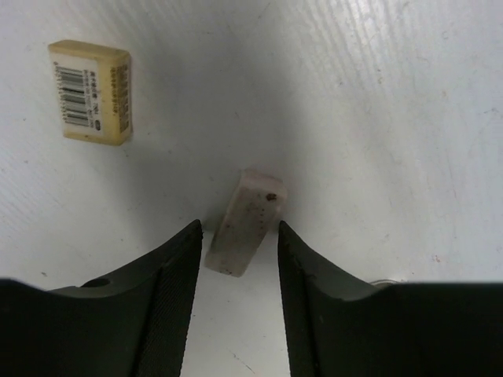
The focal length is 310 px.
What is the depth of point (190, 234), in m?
0.125
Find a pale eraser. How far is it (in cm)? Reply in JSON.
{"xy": [251, 206], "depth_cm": 13.0}
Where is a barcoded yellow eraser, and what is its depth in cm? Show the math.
Location: (90, 93)
Opposite edges: (89, 43), (90, 142)
Size in pixels = sqrt((90 - 89)^2 + (142 - 43)^2) = 99 px
Actual size ≈ 3.4 cm
Distance from the camera = focal length * actual size / size in pixels = 310 * 3.4 / 99 = 10.6 cm
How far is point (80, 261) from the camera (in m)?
0.169
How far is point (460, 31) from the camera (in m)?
0.101
